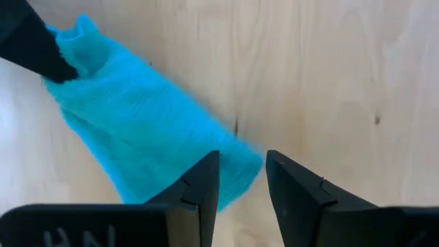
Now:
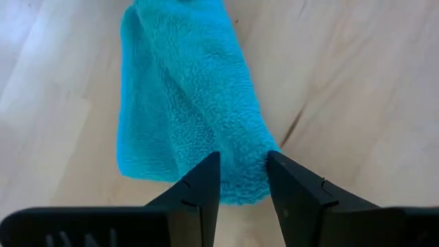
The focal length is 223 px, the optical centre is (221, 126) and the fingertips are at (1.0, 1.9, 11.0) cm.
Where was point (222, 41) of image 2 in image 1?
[150, 88]
